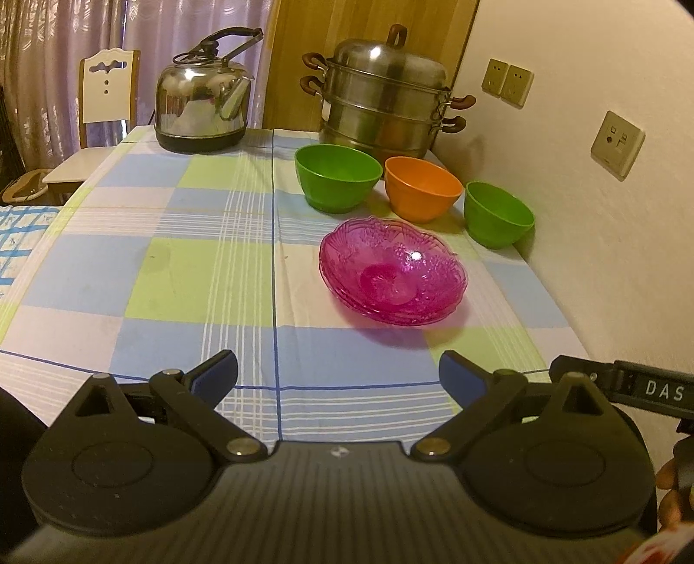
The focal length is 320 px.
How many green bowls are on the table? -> There are two green bowls.
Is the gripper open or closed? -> The gripper is open.
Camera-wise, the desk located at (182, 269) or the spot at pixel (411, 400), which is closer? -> The spot at pixel (411, 400)
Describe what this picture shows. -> A gripper faces a table with a checked tablecloth, holding a shiny metal kettle, a steel steamer pot, and some colorful bowls beside a pale wall.
